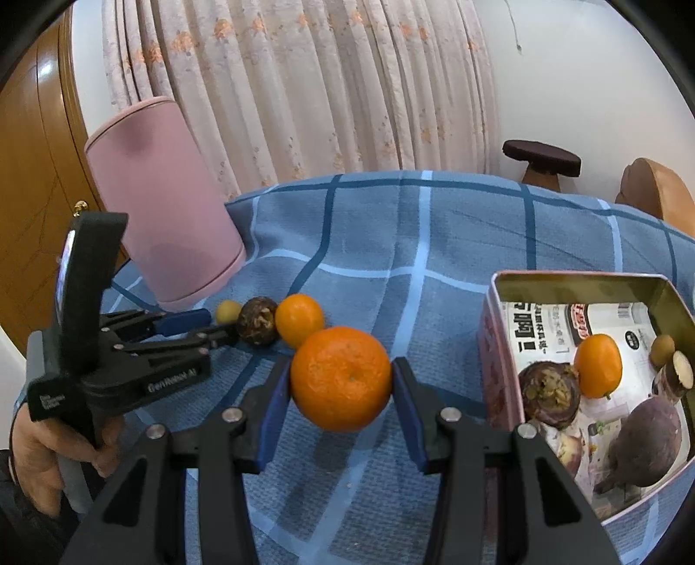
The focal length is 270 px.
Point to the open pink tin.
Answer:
(491,347)

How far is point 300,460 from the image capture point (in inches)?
5.02

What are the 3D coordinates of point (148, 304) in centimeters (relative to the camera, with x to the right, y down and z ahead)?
(-26.3, 1.0, 29.7)

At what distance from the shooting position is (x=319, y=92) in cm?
86.6

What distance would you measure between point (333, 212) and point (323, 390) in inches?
8.61

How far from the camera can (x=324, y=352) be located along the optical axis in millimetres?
107

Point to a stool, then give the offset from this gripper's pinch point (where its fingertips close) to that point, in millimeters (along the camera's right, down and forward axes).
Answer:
(541, 158), offset (1311, -940, 1044)

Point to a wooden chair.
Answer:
[652, 191]

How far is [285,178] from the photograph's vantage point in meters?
1.016

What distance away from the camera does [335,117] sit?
39.19 inches

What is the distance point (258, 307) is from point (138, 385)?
4.15 inches

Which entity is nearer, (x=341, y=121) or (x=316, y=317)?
(x=316, y=317)

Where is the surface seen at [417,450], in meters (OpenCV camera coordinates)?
(0.023, 0.046, 0.068)

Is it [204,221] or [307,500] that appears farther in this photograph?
[204,221]

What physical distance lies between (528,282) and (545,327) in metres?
0.038

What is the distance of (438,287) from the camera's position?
0.645 feet

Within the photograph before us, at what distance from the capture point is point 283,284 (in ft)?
0.786

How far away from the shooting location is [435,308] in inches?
7.15

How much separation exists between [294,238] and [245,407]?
230 mm

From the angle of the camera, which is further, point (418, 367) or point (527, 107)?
point (527, 107)
